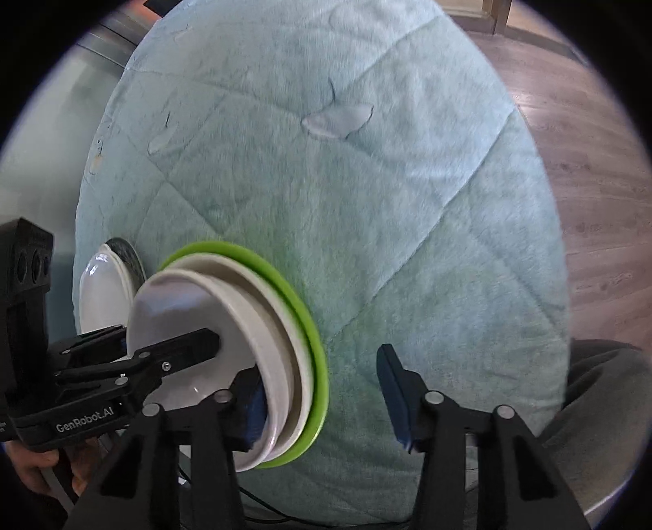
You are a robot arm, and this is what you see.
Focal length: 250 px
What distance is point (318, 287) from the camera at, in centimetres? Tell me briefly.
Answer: From where the picture was taken, point (318, 287) is about 13 cm away.
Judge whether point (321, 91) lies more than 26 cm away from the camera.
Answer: no
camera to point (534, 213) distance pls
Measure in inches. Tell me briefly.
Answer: In camera coordinates, point (534, 213) has a depth of 4 in.
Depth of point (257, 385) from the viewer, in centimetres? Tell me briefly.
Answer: Point (257, 385) is at a depth of 8 cm.
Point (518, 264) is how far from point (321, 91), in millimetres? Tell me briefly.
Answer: Taking depth into account, point (321, 91) and point (518, 264) are 160 mm apart.
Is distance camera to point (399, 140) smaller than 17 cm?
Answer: yes
